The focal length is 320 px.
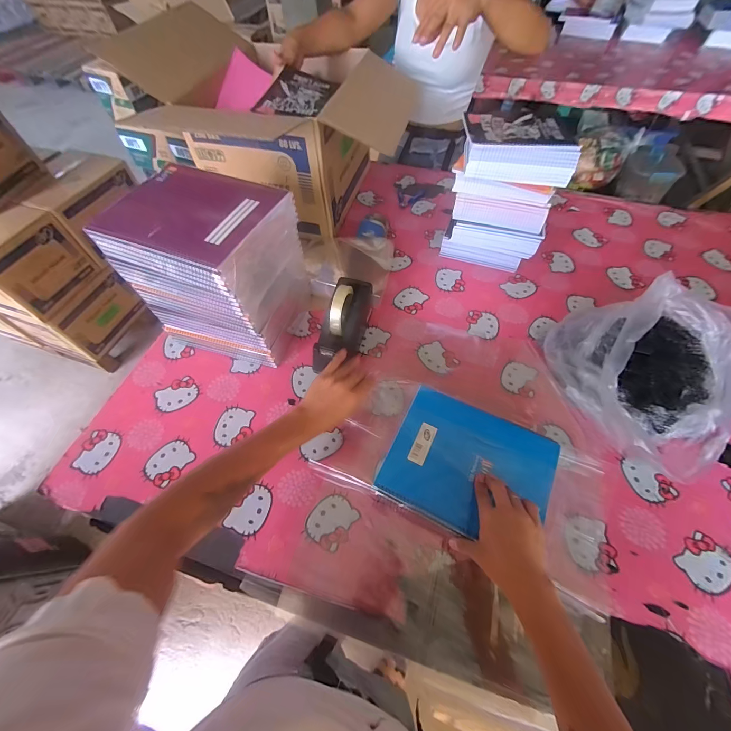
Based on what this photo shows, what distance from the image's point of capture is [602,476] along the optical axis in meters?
0.558

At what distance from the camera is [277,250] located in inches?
22.54

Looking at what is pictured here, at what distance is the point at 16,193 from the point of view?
142.0 centimetres

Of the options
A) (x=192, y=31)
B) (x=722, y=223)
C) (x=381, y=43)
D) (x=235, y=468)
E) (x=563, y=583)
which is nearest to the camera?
(x=235, y=468)

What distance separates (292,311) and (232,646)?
4.114 feet

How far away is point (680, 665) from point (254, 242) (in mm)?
856

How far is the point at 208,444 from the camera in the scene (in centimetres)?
61.2

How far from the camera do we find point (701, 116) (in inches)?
58.90

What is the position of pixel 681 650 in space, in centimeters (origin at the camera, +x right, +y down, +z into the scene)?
(44.0, 39.8, 45.2)

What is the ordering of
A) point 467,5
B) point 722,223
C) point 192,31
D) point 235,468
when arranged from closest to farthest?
point 235,468 < point 467,5 < point 192,31 < point 722,223

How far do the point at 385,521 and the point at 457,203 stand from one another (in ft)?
2.270

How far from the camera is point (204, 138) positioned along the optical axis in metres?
0.750

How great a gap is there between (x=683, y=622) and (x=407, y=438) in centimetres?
46.8

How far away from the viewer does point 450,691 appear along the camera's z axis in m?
1.035

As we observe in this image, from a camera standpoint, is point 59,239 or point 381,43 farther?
point 59,239

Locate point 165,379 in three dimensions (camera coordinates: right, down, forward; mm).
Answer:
(-432, 30, 698)

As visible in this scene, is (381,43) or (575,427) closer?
(575,427)

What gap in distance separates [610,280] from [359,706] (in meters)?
0.986

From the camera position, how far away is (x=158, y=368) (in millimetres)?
709

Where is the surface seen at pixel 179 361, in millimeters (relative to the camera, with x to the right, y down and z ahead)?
(-415, -10, 723)

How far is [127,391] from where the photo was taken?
2.228ft

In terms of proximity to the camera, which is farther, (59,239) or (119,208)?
(59,239)

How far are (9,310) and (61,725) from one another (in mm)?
2083
